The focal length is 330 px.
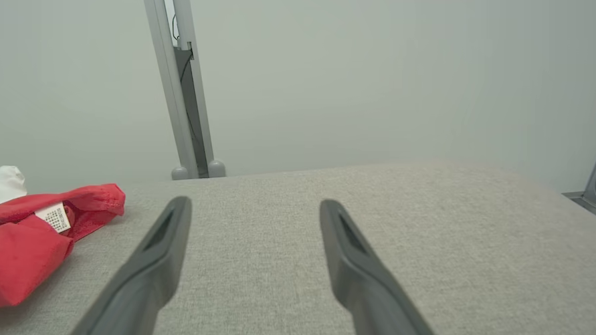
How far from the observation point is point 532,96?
29.92 inches

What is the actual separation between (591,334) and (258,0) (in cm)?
63.6

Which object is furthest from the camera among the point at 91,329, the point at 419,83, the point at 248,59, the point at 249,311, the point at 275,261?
the point at 419,83

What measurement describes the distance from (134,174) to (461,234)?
66.5 centimetres

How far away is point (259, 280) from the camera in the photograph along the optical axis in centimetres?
23.5

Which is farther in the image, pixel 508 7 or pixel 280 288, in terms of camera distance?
pixel 508 7

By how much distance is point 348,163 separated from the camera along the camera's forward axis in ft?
2.566

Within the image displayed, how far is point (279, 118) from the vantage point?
0.720 meters

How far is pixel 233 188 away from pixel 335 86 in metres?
0.403

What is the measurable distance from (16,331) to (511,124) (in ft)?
2.987

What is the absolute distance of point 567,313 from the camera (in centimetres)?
21.4

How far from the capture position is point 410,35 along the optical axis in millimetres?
678

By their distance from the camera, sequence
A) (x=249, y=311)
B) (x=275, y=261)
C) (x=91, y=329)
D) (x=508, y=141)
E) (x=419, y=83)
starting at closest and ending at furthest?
(x=91, y=329), (x=249, y=311), (x=275, y=261), (x=419, y=83), (x=508, y=141)

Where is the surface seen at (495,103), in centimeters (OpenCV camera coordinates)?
(42.0, -13.6, 75.8)

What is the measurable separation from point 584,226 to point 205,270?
1.096 ft

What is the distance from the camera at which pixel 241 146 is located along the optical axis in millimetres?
740

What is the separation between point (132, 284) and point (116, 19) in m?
0.668

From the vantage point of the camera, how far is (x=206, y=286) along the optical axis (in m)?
0.228

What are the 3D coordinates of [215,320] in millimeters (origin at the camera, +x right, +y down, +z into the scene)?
(-54, 100, 202)

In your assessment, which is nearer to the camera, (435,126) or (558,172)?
(435,126)

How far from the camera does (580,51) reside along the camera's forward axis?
72.7 cm

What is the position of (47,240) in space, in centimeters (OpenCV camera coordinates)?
(-19.5, 5.6, 22.9)

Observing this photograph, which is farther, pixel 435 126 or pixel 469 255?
pixel 435 126
